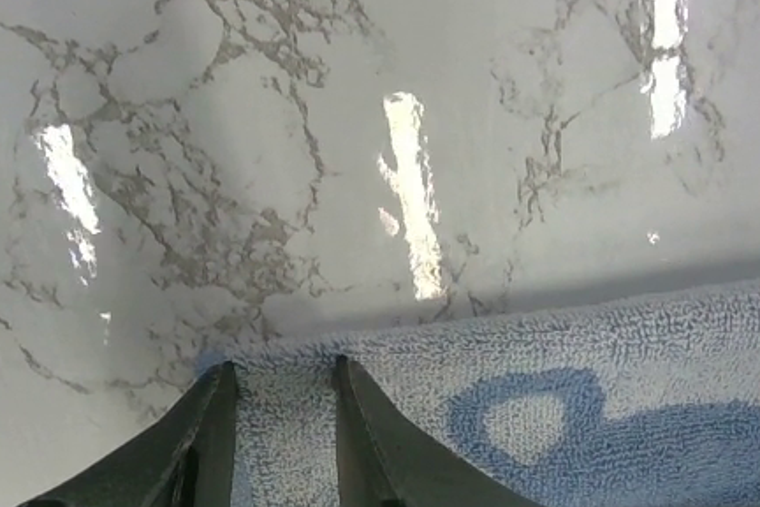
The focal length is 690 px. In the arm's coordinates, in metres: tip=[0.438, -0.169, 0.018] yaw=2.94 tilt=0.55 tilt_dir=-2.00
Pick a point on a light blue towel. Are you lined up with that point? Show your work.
Light blue towel: at (699, 396)
Where the gripper would land: (278, 366)
Error right in the image ≈ 0.106 m
Error up in the image ≈ -0.015 m
Image right, in the arm's axes = (cos(yaw), sin(yaw)) = (cos(2.94), sin(2.94)) = (-0.980, 0.200)
Image up, in the arm's axes = (-sin(yaw), cos(yaw)) = (-0.200, -0.980)
Move = error right * image right + error up * image up = 0.106 * (-0.980, 0.200) + (-0.015) * (-0.200, -0.980) = (-0.101, 0.036) m
Goal = tip + move = (0.438, -0.169) + (-0.101, 0.036) = (0.337, -0.133) m
Length of the move = sqrt((-0.101)^2 + 0.036^2) = 0.107 m
Lined up (within 0.02 m)? 0.107 >= 0.02, so no
